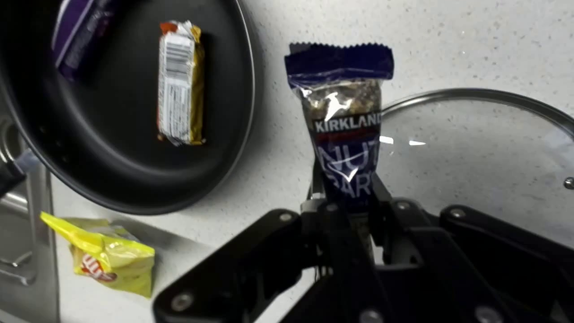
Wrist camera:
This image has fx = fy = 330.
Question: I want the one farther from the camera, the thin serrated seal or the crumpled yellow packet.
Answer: the crumpled yellow packet

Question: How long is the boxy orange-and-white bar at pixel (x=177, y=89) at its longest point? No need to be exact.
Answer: 12 centimeters

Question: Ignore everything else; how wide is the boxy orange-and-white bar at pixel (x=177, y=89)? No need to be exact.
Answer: 4 centimeters

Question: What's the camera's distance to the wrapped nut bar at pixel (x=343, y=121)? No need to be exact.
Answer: 13 centimeters

